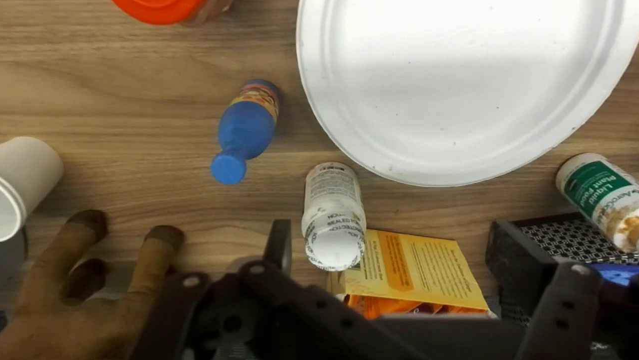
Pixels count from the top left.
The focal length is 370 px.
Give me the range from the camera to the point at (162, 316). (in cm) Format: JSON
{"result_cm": 9.3}
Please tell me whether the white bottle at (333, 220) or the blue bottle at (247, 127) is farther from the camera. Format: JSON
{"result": "white bottle"}
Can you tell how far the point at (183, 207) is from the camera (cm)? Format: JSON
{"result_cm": 32.5}
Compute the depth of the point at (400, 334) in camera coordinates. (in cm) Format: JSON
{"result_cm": 8.7}
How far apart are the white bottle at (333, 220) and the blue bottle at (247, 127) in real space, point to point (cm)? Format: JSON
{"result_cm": 8.0}
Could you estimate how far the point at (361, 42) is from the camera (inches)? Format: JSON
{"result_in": 10.0}
